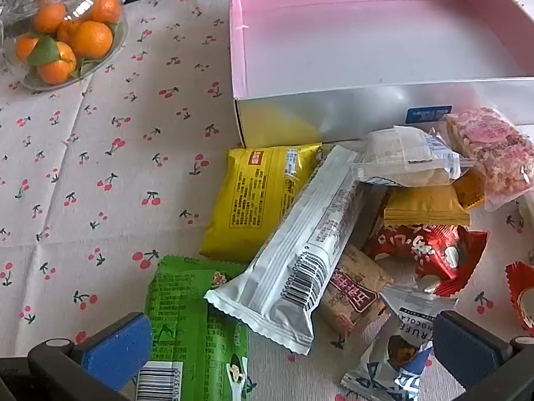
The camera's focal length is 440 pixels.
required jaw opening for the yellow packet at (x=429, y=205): 1.8 cm
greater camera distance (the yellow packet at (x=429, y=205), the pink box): the pink box
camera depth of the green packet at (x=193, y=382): 16.5 cm
